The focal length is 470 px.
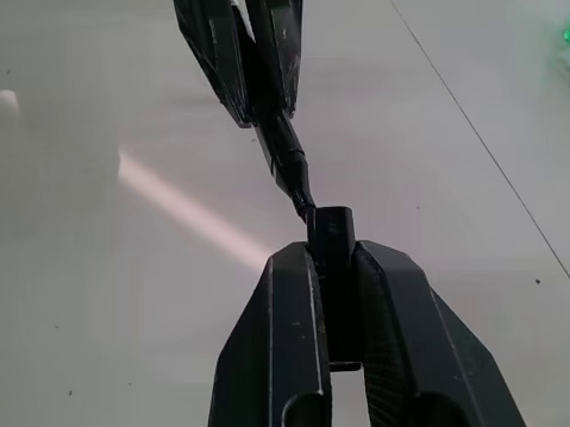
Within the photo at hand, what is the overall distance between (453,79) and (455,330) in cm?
35.1

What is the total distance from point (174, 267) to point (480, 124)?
247 mm

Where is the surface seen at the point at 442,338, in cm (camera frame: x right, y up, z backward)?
(2.2, -1.8, -6.6)

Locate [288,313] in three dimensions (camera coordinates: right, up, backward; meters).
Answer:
(0.001, -0.015, -0.070)

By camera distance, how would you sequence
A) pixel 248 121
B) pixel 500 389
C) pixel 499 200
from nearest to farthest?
pixel 500 389, pixel 248 121, pixel 499 200

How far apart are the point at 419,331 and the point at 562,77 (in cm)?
41.7

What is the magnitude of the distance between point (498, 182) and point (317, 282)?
270mm

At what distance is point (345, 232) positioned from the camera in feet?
0.326

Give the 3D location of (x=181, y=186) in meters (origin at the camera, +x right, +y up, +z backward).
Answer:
(-0.057, 0.015, -0.259)

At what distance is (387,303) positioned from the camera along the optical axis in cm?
7.1

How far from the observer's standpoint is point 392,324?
0.068 meters

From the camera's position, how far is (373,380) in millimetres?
76

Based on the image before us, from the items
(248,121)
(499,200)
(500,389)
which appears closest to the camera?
(500,389)

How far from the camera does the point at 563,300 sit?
10.29 inches

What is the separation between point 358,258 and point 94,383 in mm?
143

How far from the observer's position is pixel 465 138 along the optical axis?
336mm

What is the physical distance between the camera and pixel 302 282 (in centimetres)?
7.8

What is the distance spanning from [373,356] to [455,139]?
287 millimetres

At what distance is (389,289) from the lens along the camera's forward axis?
0.242 feet

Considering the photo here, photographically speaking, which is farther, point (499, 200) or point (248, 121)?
point (499, 200)

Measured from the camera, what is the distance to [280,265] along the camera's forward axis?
0.085 m

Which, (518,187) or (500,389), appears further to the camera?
(518,187)
